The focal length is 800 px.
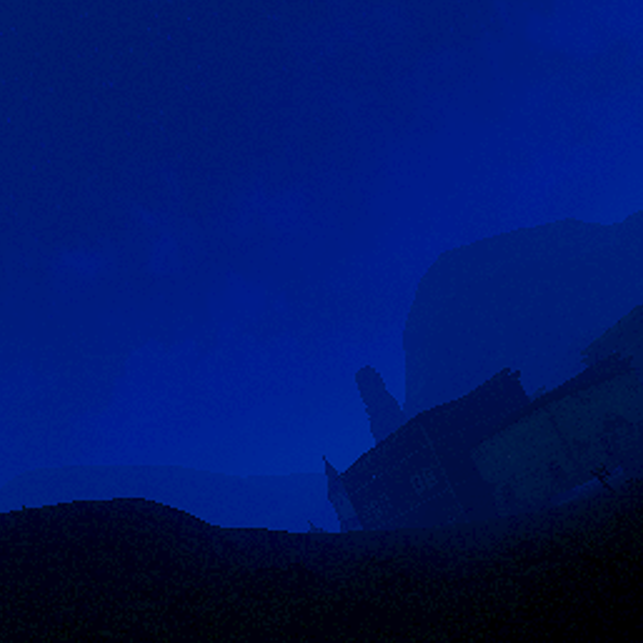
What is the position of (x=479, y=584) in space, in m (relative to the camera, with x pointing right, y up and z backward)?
(5.07, -8.39, -24.64)

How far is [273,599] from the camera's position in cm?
2453

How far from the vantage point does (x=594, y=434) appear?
56412mm

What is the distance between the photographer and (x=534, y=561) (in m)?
24.2

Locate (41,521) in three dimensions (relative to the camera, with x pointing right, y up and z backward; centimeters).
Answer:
(-1129, -811, -3210)

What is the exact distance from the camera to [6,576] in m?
26.5

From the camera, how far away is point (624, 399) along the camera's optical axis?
194 ft

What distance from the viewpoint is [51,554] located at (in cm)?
2831

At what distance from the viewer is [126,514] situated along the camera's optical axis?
34652mm

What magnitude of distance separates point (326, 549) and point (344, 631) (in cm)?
2292

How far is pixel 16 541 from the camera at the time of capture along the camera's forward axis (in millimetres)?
30035

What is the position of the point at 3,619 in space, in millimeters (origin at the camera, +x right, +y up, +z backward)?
(-9445, -8863, -23355)

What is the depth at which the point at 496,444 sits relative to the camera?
60.8m
